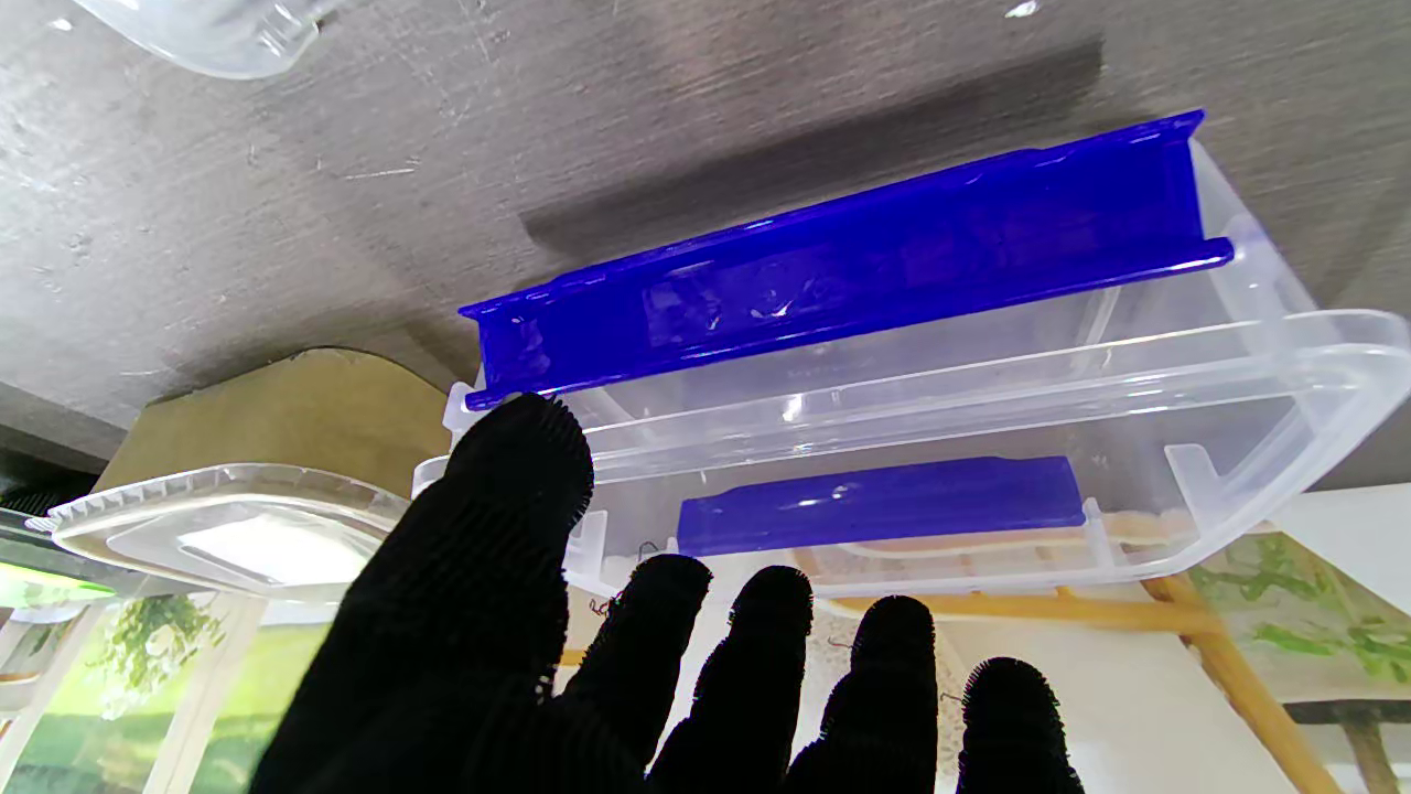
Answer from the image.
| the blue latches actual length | 14 cm. |
